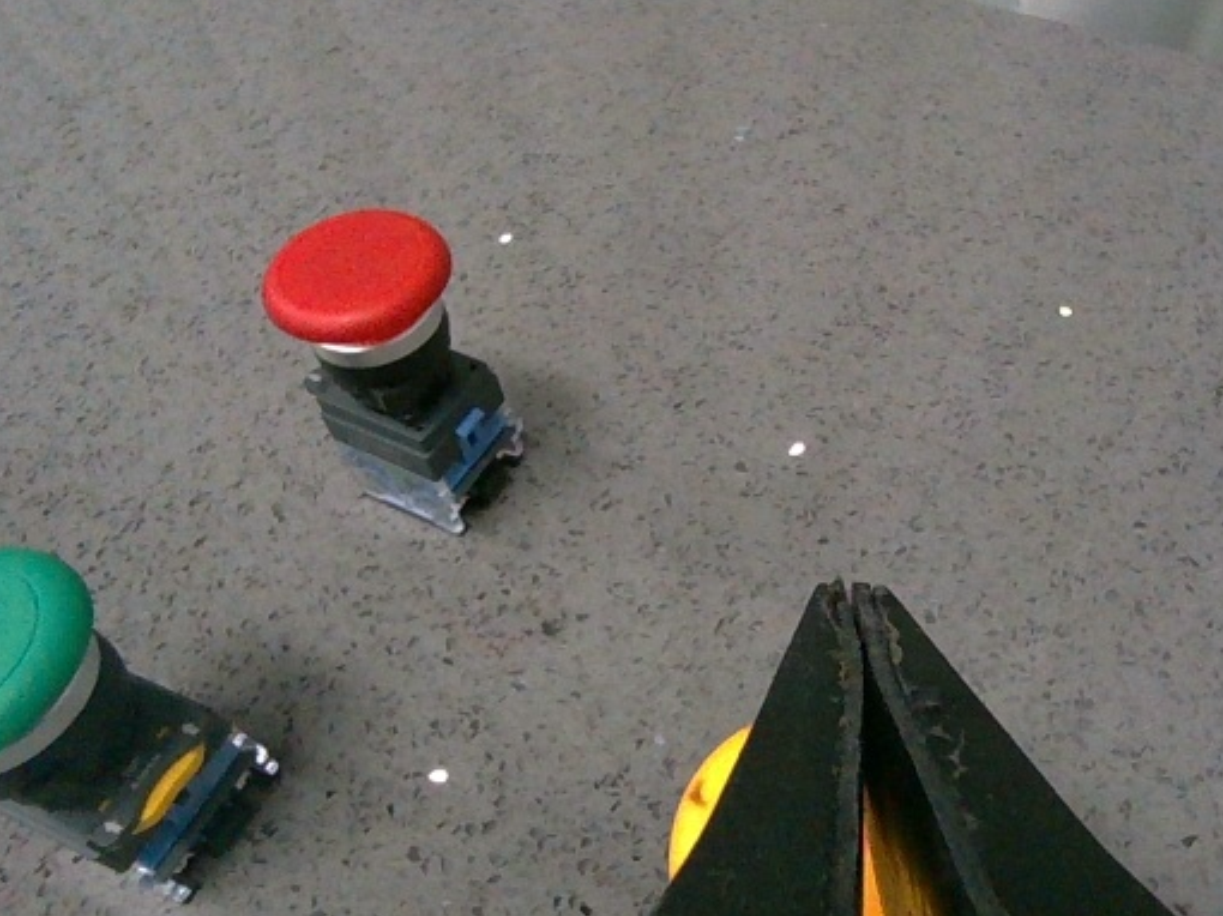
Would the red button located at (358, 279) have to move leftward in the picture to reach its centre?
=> no
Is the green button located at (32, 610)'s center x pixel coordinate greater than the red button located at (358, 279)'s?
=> no
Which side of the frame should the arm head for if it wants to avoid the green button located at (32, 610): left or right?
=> right
